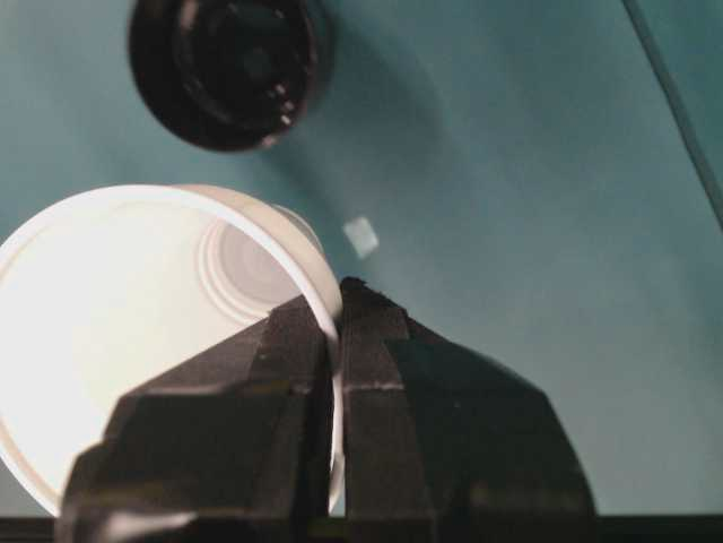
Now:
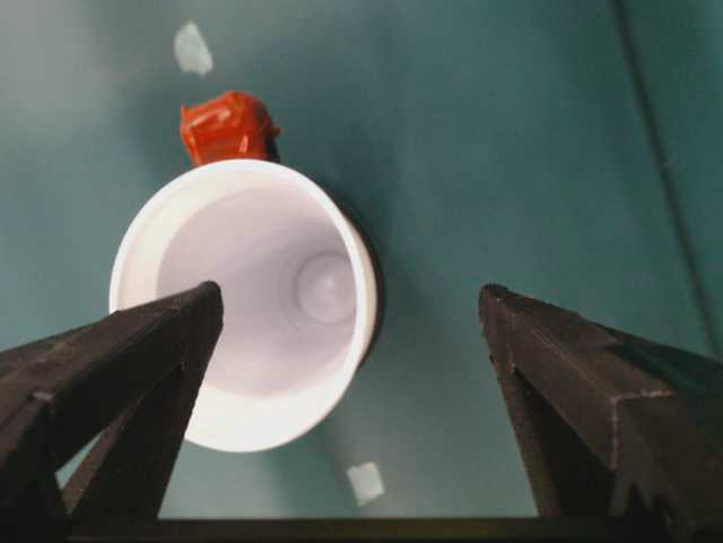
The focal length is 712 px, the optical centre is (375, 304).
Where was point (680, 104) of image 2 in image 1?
out of view
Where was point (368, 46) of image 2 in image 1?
out of view
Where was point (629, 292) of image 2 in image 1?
[574, 44]
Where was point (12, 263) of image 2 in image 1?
[53, 99]
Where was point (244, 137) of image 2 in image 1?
out of view
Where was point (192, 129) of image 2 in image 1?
out of view
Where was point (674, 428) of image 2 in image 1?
on the gripper
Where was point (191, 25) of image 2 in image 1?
out of view
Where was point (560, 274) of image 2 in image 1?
[508, 37]
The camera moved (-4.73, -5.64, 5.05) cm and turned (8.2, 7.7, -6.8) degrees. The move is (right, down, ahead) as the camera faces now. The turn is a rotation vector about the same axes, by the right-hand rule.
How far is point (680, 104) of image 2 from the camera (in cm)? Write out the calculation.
Match in image 1: out of view, so can't triangulate
Depth ≈ 27.2 cm
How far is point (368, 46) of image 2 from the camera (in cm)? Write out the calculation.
Match in image 1: out of view, so can't triangulate
Depth ≈ 26.6 cm
